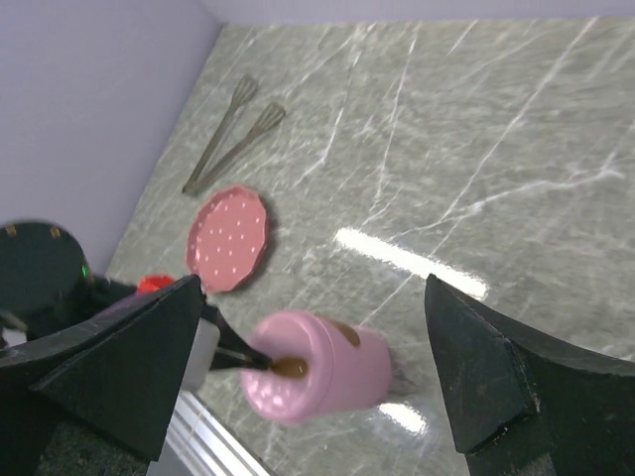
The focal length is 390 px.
Question: Find the distance between the surface at (308,392) and the camera.
1: 35.3 cm
2: 54.0 cm
Answer: 1

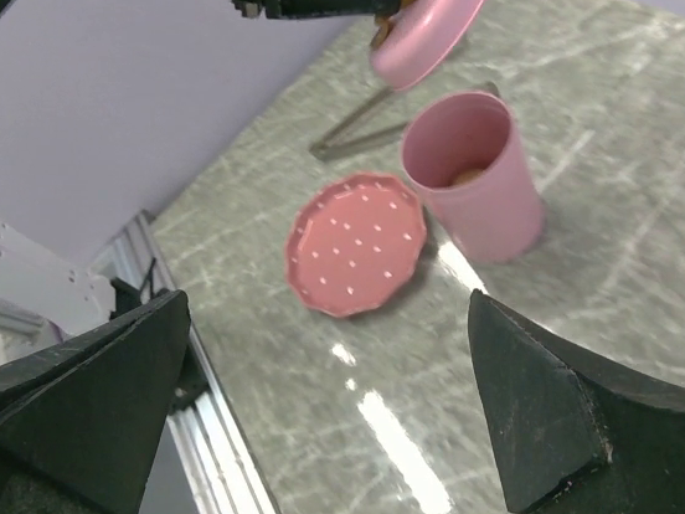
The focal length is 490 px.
Question: Find the distance between the surface at (385,359) and the camera.
1: 54.8 cm
2: 33.7 cm
3: 89.0 cm
Answer: 1

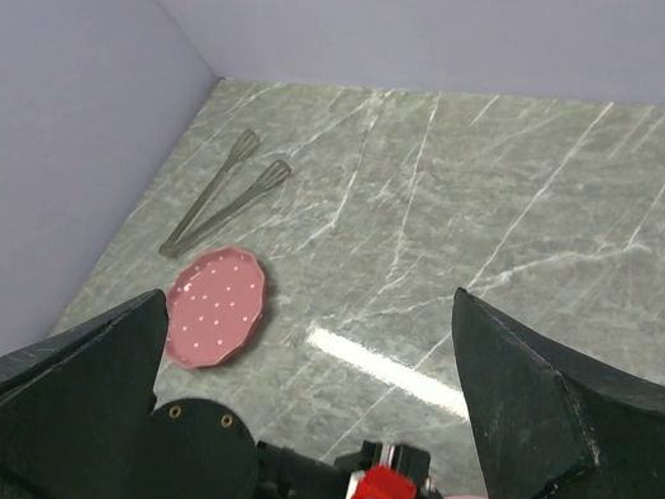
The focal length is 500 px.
Question: Find the distance between the surface at (176,426) and the camera.
1: 20.6 cm
2: 9.5 cm
3: 14.0 cm
Answer: 1

